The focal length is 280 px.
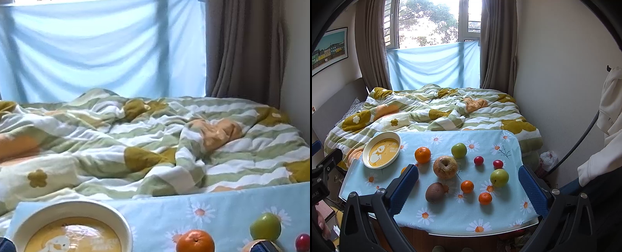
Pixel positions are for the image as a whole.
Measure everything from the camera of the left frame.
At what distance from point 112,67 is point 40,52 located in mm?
458

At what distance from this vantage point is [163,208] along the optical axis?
496mm

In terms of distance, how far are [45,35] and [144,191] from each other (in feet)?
4.141

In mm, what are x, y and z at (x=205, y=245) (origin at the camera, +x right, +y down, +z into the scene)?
(74, 169, 363)

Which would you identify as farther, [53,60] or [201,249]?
[53,60]

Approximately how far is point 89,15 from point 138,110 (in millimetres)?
679

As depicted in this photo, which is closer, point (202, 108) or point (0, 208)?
point (0, 208)

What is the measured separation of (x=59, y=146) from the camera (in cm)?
101.7

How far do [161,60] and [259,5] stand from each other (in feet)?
2.272

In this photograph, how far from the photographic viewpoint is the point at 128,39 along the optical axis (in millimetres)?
1601

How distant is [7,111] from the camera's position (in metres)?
1.035

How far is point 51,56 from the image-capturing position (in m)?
1.569

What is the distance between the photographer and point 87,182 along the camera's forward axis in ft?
2.780

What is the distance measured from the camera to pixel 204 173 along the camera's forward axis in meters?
0.902

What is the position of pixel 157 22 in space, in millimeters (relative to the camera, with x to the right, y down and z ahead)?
(21, -627, 1579)

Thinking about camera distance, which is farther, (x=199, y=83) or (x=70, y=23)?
(x=199, y=83)

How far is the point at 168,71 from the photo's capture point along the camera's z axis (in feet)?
5.623

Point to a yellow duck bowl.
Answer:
[72,248]
